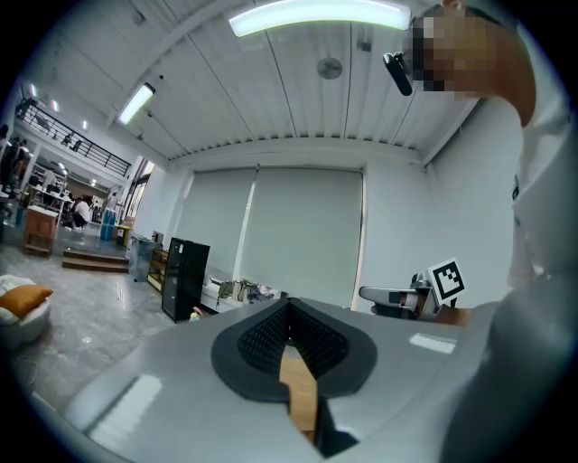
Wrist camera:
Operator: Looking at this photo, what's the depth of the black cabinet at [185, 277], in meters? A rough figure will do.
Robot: 1.41 meters.
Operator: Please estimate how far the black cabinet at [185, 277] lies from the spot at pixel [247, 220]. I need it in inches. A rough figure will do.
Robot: 48 inches.
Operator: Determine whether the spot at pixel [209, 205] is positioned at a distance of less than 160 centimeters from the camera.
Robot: No.
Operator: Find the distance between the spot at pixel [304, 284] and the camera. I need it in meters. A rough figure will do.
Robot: 1.75 meters.
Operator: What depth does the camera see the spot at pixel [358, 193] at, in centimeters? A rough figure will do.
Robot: 182 centimeters.
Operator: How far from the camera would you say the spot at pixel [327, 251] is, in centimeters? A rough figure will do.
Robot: 177 centimeters.
